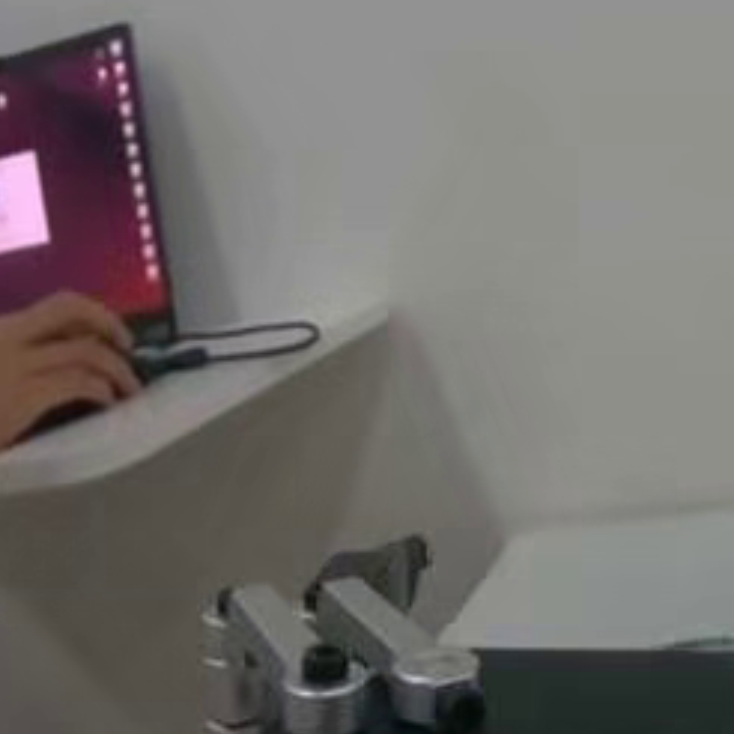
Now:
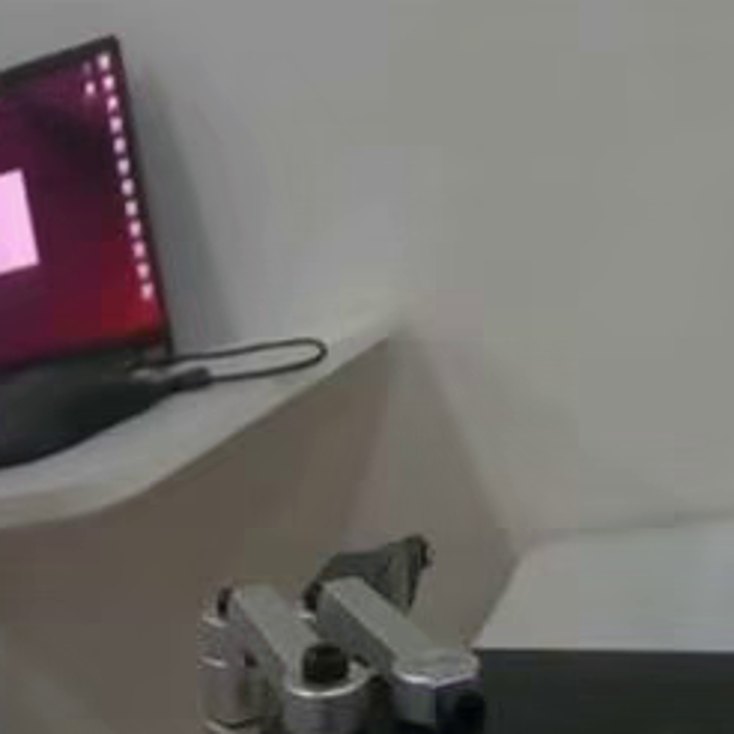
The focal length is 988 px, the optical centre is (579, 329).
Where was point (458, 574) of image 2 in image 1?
[447, 566]
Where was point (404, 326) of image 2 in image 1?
[397, 313]
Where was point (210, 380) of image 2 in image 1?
[207, 359]
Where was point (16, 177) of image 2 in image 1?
[30, 157]
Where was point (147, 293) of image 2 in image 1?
[152, 274]
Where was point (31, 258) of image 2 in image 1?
[42, 236]
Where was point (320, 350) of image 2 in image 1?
[313, 334]
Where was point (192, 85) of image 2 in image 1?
[201, 71]
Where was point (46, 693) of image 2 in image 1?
[49, 658]
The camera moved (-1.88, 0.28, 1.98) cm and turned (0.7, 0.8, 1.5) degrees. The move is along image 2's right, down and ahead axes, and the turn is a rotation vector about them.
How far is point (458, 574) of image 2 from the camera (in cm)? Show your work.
Match in image 1: (447, 566)
Lens distortion: small
With the camera's turn undone = (447, 566) rotated by (-0.7, -0.8, -1.5) degrees = (439, 583)
Parallax in x = 439 - 458 = -19 px
Pixels from centre = 439 - 579 = -140 px
Depth = (focal length * move right - pixels from centre * move ahead) / parallax = (988 * (-1.88) - (-140) * 1.98) / (-19) = (-1857.44 - (-277.2)) / (-19) = -1580.24 / (-19) = 83.2 cm
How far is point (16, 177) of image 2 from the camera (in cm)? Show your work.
Match in image 1: (30, 157)
Lens distortion: small
With the camera's turn undone = (30, 157) rotated by (-0.7, -0.8, -1.5) degrees = (9, 183)
Parallax in x = 9 - 16 = -7 px, too small to triangulate
Estimated depth ~ 85.5 cm
